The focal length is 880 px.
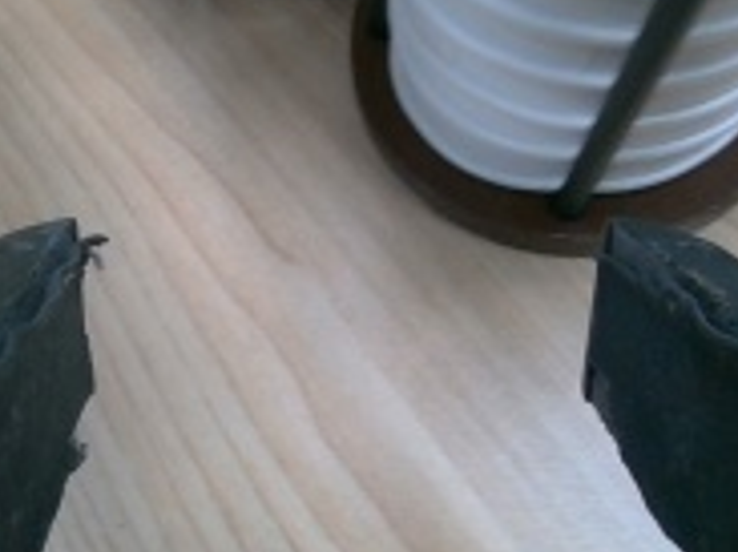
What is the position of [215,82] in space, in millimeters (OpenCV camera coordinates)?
(-42, -52, 231)

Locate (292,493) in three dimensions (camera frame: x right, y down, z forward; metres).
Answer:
(-0.017, 0.048, 0.194)

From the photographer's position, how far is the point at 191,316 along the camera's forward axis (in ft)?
0.686

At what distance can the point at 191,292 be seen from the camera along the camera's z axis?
0.211m

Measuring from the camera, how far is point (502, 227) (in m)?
0.204

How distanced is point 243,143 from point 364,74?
3.6 centimetres

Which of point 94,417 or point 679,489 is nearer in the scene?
point 679,489

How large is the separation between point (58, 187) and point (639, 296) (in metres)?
0.172

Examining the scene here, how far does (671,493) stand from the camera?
8.9 centimetres

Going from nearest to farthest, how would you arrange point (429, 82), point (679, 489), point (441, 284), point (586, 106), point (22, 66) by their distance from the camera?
point (679, 489) < point (586, 106) < point (429, 82) < point (441, 284) < point (22, 66)

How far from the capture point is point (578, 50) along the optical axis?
151 mm

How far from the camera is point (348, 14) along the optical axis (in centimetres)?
23.6

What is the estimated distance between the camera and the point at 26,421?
0.247ft

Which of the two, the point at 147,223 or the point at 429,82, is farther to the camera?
the point at 147,223

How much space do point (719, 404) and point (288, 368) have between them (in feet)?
0.435

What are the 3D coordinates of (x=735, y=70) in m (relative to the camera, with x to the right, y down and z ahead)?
(0.064, -0.037, 0.161)

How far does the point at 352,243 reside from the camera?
0.213m

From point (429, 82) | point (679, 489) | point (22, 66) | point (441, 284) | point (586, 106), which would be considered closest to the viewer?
point (679, 489)

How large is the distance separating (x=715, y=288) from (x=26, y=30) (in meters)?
0.216

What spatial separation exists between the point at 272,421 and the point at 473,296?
5.5 centimetres

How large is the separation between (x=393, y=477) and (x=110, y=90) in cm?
12.7

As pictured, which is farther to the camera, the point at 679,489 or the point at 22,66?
the point at 22,66

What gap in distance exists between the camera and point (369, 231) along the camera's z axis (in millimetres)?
214
